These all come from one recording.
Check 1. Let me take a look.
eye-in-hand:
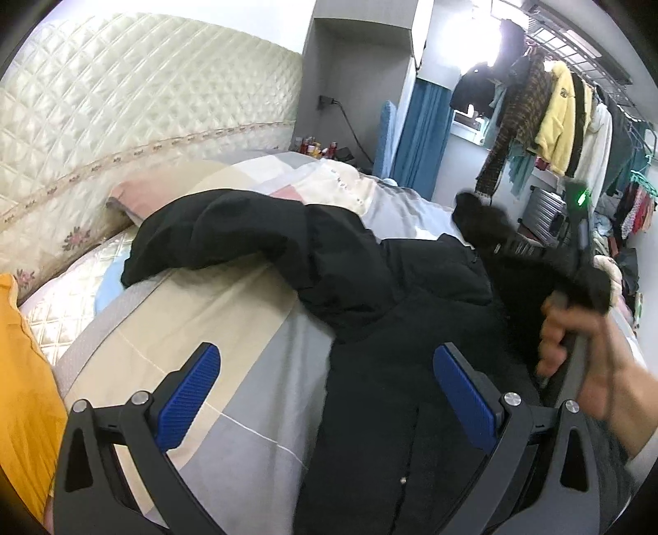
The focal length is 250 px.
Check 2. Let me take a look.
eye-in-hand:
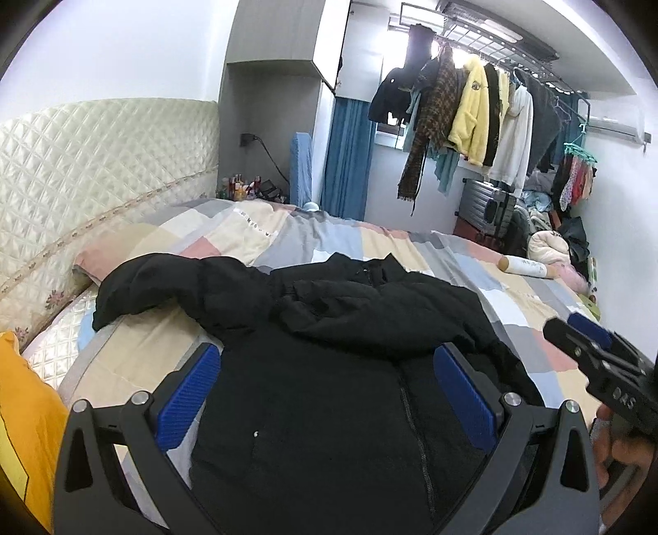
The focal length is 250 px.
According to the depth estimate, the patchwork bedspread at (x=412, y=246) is 34.9 inches from the camera.
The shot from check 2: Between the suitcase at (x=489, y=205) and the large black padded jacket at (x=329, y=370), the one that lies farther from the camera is the suitcase.
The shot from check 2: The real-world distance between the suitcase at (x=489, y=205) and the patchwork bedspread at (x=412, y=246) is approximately 51.2 inches.
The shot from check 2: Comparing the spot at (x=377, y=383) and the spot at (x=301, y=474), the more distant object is the spot at (x=377, y=383).
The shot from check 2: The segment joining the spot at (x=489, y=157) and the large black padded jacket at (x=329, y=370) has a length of 53.5 inches.
